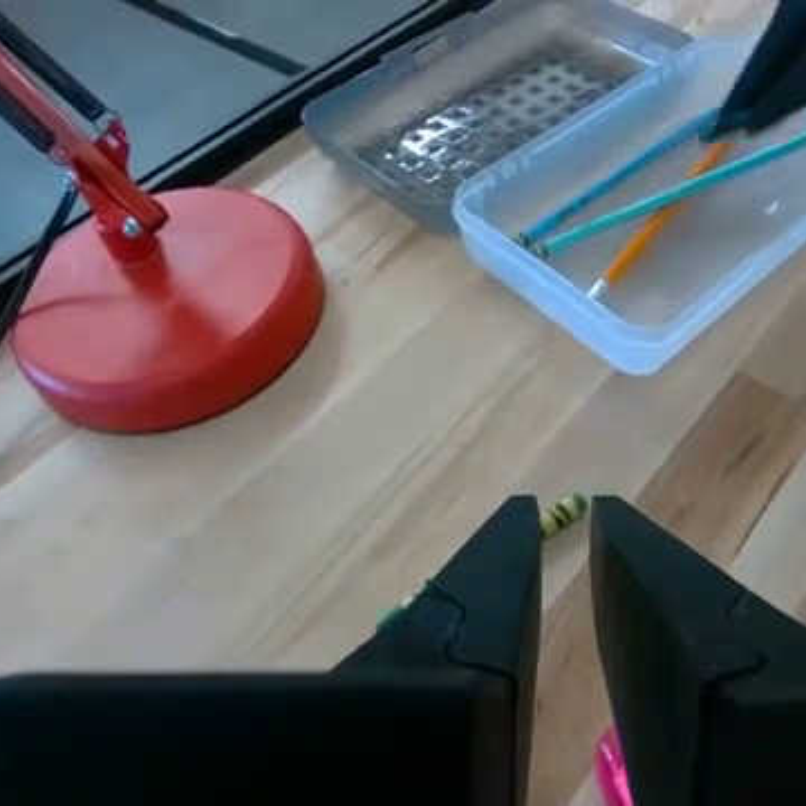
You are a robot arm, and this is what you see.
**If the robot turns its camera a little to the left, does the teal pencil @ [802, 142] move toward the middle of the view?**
no

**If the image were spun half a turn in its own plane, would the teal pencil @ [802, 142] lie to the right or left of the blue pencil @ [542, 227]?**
left

